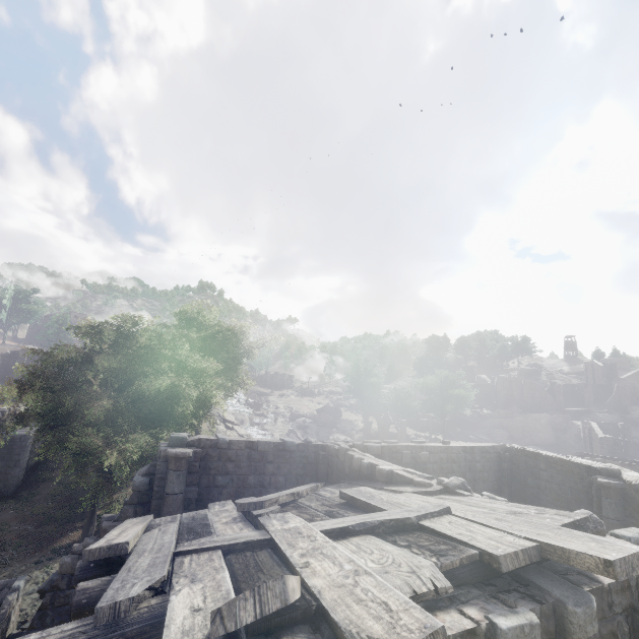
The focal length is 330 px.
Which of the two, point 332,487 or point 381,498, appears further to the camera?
point 332,487

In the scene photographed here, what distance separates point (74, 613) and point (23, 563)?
13.5 meters

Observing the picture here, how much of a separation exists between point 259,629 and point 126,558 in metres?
3.82

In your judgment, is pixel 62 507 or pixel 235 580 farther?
pixel 62 507

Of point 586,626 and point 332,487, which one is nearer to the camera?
point 586,626

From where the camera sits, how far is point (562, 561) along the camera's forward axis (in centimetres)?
370

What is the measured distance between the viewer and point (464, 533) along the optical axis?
4.38 m

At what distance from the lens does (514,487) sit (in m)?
15.4

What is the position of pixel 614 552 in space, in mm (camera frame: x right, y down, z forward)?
(3120, 2482, 3456)

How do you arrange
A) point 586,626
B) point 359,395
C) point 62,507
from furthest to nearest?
point 359,395 > point 62,507 > point 586,626

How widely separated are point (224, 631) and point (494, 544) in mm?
3397

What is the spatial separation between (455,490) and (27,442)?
2295cm

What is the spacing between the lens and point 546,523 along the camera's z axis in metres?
4.50

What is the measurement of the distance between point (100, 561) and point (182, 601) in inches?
136

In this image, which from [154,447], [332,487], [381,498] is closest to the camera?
[381,498]

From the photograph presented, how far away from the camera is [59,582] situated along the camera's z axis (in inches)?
355

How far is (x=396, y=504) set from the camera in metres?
6.06

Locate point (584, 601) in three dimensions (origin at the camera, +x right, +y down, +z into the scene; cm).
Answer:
(287, 307, 352)

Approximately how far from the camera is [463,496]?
665 centimetres

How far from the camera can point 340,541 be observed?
4755 millimetres

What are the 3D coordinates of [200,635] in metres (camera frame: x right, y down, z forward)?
(-1.02, 2.71, 2.75)

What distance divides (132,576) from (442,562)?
13.0ft

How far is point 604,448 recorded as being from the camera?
141 feet
